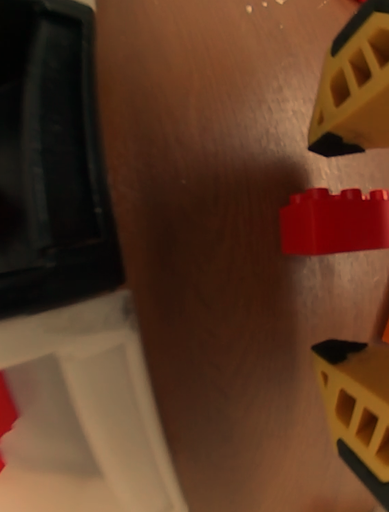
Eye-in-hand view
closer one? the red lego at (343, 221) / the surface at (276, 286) the red lego at (343, 221)
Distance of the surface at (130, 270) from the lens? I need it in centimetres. 11.6 cm
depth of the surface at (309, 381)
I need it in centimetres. 12.4 cm
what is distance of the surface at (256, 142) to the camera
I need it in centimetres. 11.8 cm
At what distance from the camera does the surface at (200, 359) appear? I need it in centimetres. 11.9 cm
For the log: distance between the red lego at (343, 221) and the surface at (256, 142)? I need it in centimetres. 5.3 cm
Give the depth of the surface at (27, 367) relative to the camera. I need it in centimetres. 11.1 cm
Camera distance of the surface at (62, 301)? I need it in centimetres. 6.8 cm
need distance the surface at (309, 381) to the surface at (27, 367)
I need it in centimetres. 13.6 cm
